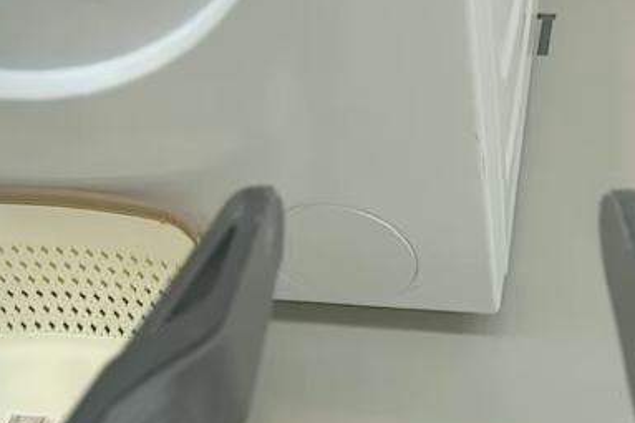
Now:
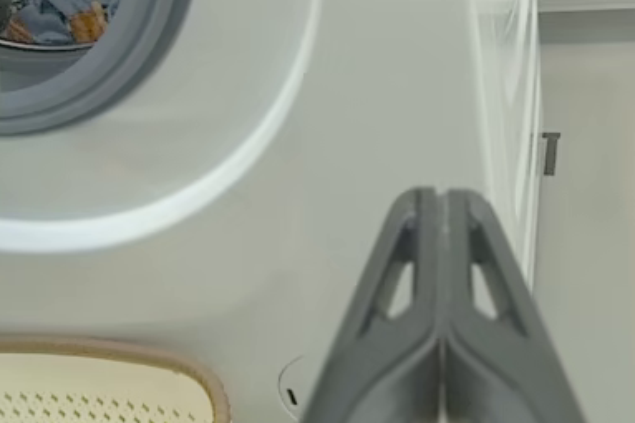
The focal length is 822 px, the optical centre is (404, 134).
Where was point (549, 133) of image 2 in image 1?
[544, 14]
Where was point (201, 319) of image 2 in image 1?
[186, 172]
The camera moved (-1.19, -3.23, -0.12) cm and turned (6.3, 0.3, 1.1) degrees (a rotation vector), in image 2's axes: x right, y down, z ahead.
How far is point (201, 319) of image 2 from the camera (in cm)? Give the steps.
Same point in image 1: (186, 172)
Lens distortion: small
Corrected for the turn = (186, 172) rotated by (-6.3, -0.3, -1.1) degrees = (180, 268)
Shift in y = 268 - 319 = -51 px
Pixels from centre = 268 - 134 = 134 px
Depth = (focal length * move down - pixels from centre * move ahead) / shift = (822 * (-3.23) - 134 * (-0.12)) / (-51) = (-2655.06 - (-16.08)) / (-51) = -2638.98 / (-51) = 51.7 cm
